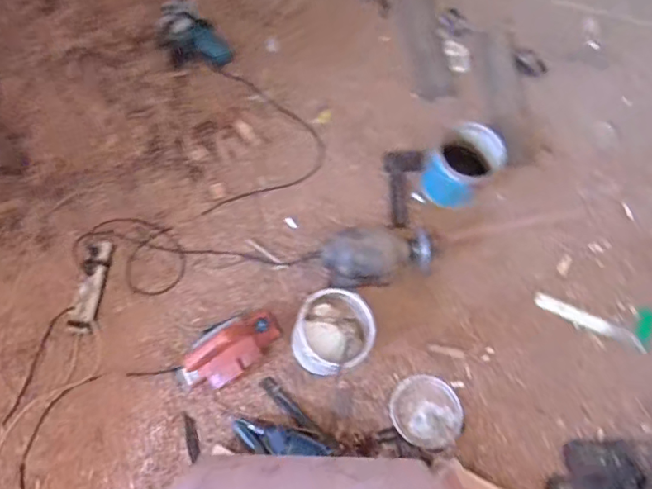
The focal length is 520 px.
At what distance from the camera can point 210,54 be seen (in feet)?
5.76

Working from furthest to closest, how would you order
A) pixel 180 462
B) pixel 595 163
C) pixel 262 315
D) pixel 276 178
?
pixel 595 163
pixel 276 178
pixel 262 315
pixel 180 462

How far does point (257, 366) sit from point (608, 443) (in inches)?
37.35

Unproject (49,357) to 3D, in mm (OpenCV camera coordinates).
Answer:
(-753, 307, 1370)

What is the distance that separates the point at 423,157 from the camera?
1.58 metres

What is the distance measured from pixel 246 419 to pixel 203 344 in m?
0.23

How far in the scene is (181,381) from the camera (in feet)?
4.43

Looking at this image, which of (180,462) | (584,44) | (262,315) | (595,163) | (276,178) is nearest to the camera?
(180,462)

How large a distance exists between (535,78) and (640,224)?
0.66 m

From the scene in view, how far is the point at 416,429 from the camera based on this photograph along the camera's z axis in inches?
53.91

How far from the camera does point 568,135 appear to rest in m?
1.83

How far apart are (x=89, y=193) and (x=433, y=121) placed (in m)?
1.17

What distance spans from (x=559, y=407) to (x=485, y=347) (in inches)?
10.09

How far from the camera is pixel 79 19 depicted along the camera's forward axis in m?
1.67

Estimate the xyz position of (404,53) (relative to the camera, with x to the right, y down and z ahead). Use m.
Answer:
(0.287, -0.704, 1.911)

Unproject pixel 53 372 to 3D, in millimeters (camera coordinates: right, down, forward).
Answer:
(-736, 347, 1357)

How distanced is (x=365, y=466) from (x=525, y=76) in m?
1.67

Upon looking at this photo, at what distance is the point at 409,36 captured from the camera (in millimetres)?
1885

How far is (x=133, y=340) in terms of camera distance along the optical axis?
4.520ft

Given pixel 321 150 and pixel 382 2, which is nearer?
pixel 321 150

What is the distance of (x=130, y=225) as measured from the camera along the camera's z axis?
1.51 metres

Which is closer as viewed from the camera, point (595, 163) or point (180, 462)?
point (180, 462)

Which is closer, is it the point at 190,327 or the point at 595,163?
the point at 190,327
